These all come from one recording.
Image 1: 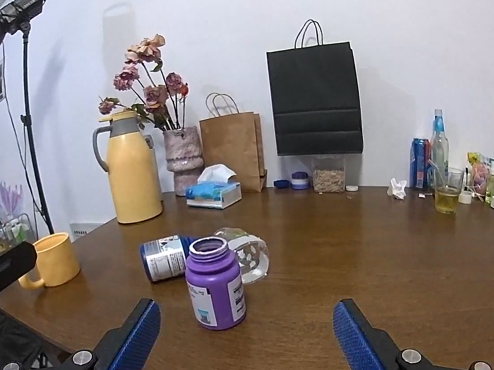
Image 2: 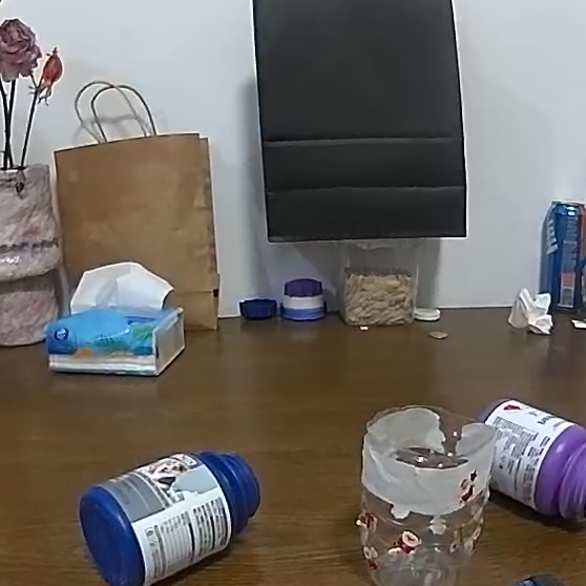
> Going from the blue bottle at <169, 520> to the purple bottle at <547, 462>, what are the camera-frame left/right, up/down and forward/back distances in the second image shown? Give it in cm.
right: 23.0 cm, up: 2.3 cm, forward: 3.2 cm
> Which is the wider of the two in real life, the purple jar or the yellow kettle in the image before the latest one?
the yellow kettle
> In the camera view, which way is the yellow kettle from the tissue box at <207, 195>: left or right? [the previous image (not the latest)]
left
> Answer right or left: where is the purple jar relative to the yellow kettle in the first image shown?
right
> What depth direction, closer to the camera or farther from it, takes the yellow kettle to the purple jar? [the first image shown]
closer
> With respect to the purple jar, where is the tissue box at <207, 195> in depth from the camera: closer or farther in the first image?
farther
